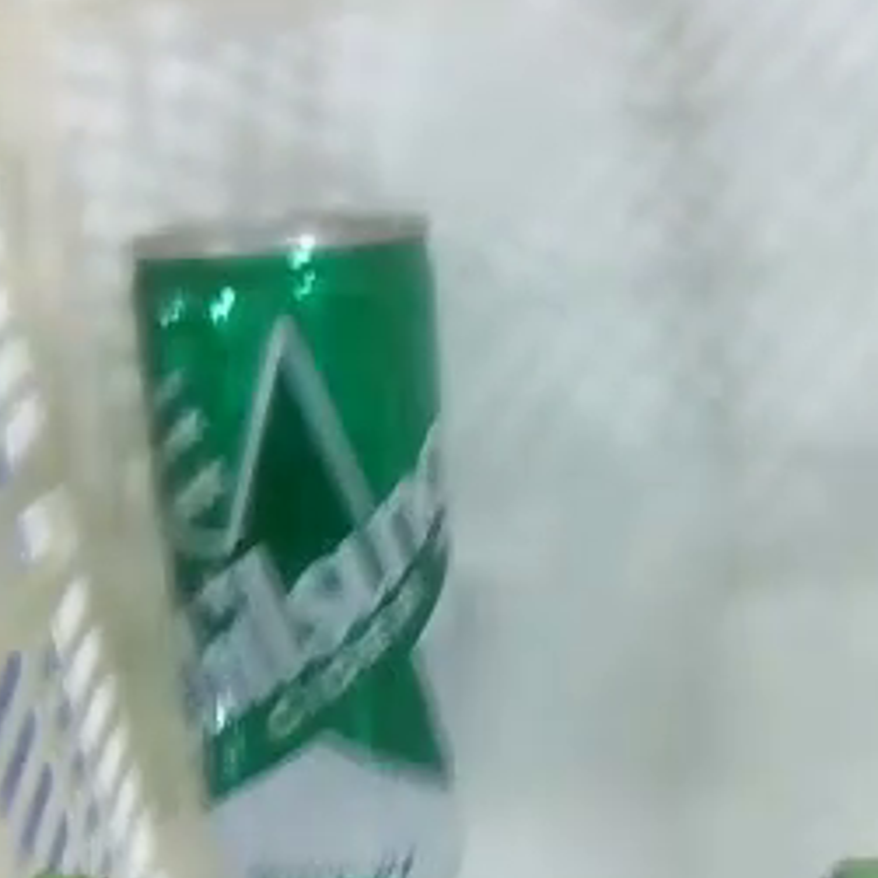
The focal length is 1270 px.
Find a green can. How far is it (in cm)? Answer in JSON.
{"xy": [302, 561], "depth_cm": 20.4}
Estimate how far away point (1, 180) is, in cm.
22.9
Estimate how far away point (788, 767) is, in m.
0.261
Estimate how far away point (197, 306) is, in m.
0.194
